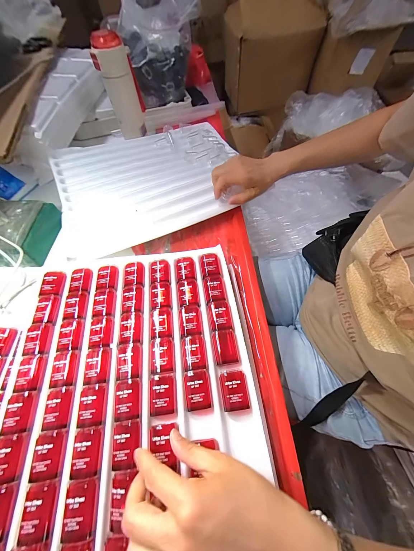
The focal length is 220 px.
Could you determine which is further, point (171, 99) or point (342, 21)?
point (342, 21)

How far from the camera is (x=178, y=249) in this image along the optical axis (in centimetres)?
41.7

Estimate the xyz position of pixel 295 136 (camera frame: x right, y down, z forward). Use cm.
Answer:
(37.9, -59.6, 92.4)

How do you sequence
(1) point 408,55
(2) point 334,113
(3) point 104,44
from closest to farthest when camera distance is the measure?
(3) point 104,44
(2) point 334,113
(1) point 408,55

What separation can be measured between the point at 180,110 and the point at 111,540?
81.0cm

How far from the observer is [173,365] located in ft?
0.92

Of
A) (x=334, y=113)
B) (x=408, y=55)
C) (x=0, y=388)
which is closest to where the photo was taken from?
(x=0, y=388)

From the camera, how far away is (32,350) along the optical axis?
0.28 meters

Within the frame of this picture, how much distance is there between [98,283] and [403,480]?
721mm

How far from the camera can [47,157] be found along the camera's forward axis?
0.47m

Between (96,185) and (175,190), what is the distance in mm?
165

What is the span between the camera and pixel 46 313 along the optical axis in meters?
0.31

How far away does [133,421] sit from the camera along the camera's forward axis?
239 millimetres

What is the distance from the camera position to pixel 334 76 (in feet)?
3.74

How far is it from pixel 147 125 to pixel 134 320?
0.57 m

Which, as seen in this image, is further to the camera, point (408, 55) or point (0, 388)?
point (408, 55)

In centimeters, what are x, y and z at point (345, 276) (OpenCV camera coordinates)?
(20.0, 0.1, 31.2)

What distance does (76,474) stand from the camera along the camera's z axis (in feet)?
0.72

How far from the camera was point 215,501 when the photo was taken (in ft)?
0.50

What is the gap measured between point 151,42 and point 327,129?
722mm

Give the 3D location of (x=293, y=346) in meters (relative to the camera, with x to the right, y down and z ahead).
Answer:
(0.149, 0.123, 0.373)

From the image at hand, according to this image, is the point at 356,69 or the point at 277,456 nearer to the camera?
the point at 277,456
